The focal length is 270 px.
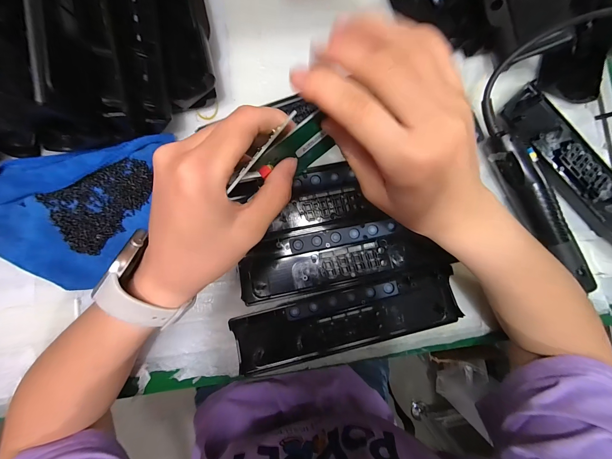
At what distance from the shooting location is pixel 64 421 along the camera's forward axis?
0.715 ft

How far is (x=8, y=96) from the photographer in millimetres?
253

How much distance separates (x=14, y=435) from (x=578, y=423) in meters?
0.437

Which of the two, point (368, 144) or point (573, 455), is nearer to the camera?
point (368, 144)

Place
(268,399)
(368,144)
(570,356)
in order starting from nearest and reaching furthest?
1. (368,144)
2. (570,356)
3. (268,399)

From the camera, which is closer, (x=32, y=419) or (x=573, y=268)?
(x=32, y=419)

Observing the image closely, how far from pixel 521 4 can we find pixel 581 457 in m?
0.416

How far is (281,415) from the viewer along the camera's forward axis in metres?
0.369

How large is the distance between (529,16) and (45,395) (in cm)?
56.6

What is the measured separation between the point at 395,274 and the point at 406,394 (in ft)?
3.497

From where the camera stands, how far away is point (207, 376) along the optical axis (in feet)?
0.999

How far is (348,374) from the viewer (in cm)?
42.1

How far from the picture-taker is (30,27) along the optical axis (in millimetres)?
202

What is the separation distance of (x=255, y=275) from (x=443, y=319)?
218mm

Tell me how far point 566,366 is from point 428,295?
122 millimetres

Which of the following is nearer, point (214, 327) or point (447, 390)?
point (214, 327)

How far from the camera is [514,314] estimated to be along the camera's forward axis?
0.777 feet

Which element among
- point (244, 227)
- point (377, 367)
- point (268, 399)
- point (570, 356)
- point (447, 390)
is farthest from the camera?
point (447, 390)

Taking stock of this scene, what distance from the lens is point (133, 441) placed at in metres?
1.066

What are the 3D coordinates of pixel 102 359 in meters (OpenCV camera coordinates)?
(-0.147, 0.094, 0.197)

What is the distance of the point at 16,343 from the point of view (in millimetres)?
295

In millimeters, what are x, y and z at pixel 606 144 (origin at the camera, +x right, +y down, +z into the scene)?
(382, -109, 346)

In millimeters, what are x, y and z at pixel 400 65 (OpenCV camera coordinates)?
(47, -81, 135)
